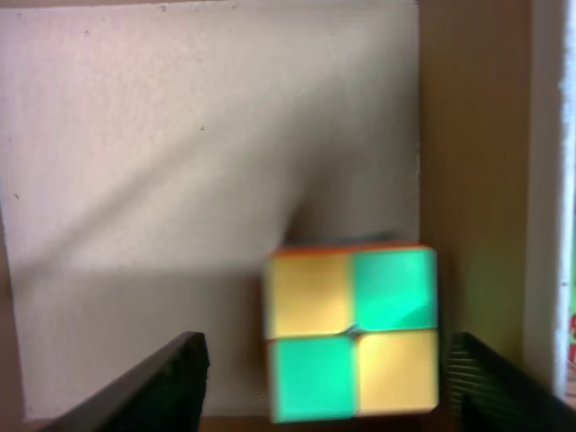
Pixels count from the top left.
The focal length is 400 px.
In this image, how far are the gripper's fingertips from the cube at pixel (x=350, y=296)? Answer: approximately 1.6 centimeters
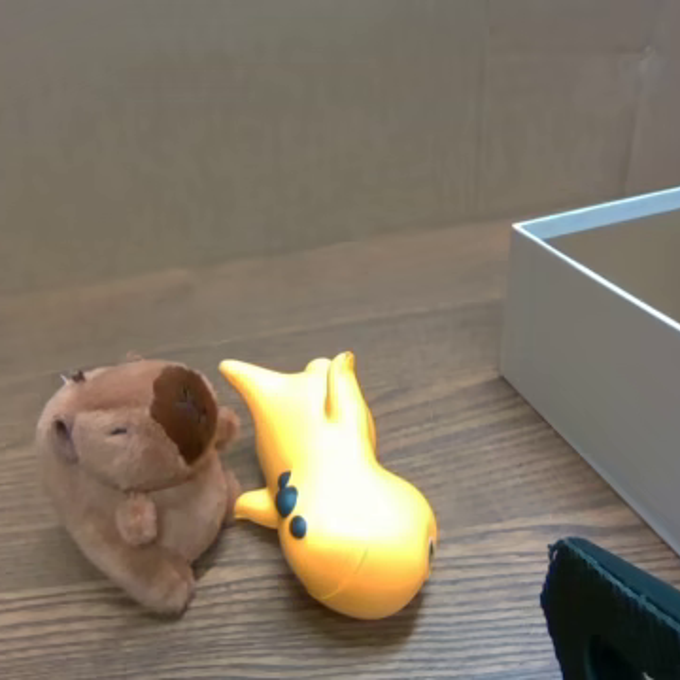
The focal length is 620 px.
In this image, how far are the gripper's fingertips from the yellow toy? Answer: approximately 15.1 centimeters
